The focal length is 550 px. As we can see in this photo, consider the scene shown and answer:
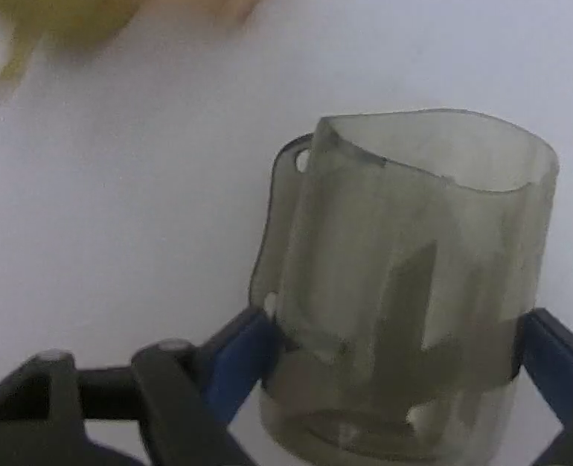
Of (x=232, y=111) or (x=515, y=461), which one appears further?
(x=232, y=111)

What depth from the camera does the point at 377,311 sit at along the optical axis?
0.111 metres

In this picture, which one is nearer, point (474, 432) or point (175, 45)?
point (474, 432)

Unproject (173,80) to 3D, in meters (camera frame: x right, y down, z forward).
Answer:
(-0.050, -0.064, 0.227)

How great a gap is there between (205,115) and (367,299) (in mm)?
130

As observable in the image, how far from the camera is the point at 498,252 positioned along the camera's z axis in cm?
11.0

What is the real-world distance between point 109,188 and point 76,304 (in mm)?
50

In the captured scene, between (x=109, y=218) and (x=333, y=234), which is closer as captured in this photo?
(x=333, y=234)

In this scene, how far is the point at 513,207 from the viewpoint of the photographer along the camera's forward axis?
0.363 ft

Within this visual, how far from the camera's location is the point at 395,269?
0.111 meters

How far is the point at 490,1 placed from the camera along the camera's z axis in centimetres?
18.7

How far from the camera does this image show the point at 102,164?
0.229 meters

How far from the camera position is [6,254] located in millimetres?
239

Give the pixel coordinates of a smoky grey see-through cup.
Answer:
[404,272]

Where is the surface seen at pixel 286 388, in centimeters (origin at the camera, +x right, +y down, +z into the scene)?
(-0.1, 3.5, 12.1)

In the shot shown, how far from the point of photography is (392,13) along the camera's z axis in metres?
0.199

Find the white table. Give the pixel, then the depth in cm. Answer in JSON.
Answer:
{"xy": [456, 64], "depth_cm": 18.6}

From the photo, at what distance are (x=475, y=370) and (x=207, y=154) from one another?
13.8cm

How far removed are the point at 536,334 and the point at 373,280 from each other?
0.128ft
